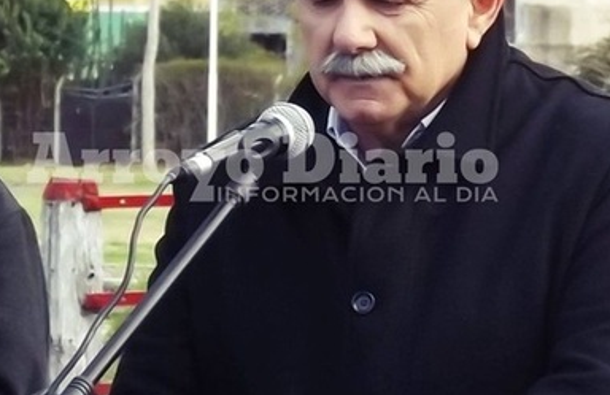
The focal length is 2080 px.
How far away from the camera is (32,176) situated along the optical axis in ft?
138

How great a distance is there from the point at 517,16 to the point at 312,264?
143 feet

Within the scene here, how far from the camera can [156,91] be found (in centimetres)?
4925

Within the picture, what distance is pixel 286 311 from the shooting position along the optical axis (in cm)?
300

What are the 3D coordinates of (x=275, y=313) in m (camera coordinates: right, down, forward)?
(-0.04, 0.17, 3.00)

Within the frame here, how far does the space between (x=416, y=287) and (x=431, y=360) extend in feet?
0.37

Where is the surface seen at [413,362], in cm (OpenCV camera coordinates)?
(15, 23, 288)

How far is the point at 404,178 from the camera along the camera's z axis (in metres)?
2.96

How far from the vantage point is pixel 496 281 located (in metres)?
2.88

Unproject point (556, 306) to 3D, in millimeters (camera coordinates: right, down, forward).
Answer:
(343, 149, 2861)

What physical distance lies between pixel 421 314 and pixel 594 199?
287 mm

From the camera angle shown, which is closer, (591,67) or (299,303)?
(299,303)

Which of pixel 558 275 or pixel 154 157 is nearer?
pixel 558 275

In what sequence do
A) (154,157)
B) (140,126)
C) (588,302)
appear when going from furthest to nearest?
(140,126), (154,157), (588,302)

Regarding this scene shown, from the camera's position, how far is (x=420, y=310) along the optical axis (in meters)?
2.91

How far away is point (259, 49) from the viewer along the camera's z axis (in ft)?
164

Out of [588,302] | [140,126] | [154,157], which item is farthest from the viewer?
[140,126]

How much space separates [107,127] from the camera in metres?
49.8

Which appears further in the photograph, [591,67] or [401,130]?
[591,67]

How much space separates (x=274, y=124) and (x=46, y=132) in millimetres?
46321

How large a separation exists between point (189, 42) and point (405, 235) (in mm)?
49436

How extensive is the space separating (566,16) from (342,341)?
151ft

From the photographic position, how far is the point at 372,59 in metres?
2.86
